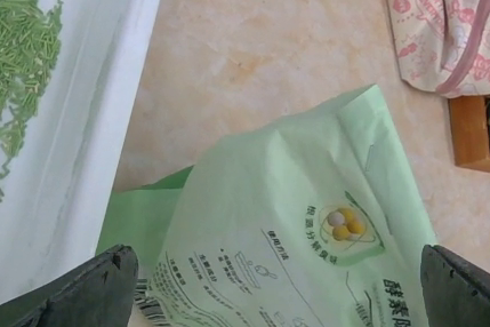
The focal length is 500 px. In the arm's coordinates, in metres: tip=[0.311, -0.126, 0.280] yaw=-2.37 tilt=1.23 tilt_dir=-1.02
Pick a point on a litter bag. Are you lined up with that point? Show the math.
Litter bag: at (278, 237)
Going straight down, the gripper lands at: (85, 309)
Error right in the image ~ 0.046 m
Error up in the image ~ 0.025 m
Image right, in the arm's axes = (cos(yaw), sin(yaw)) = (cos(-2.37), sin(-2.37)) = (-0.717, -0.697)
Image up, in the arm's axes = (-sin(yaw), cos(yaw)) = (0.697, -0.717)
Move = error right * image right + error up * image up = 0.046 * (-0.717, -0.697) + 0.025 * (0.697, -0.717) = (-0.016, -0.050) m
Goal = tip + move = (0.311, -0.126) + (-0.016, -0.050) = (0.295, -0.176) m
Distance to move = sqrt((-0.016)**2 + (-0.050)**2) = 0.052 m
Lined up (within 0.02 m)? 0.052 >= 0.02, so no
